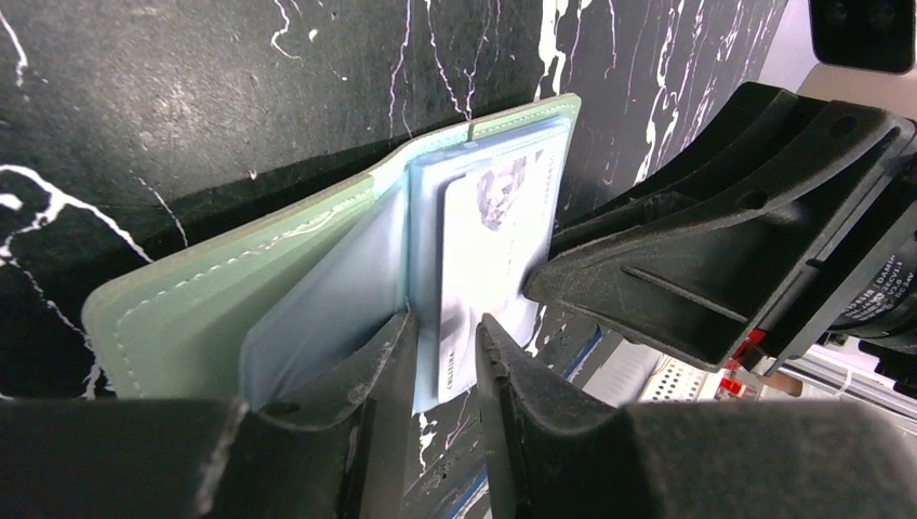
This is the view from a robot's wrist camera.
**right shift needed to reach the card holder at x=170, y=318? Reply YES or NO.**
NO.

